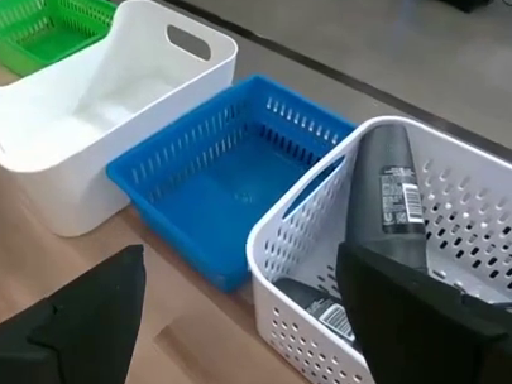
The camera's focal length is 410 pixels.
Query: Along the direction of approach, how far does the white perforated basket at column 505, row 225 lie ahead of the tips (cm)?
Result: Close to 11.8 cm.
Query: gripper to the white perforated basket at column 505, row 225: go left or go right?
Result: Should be right.
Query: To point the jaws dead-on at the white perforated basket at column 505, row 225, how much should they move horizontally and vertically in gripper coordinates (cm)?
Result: Move the gripper 16.1 cm right and 4.8 cm down.
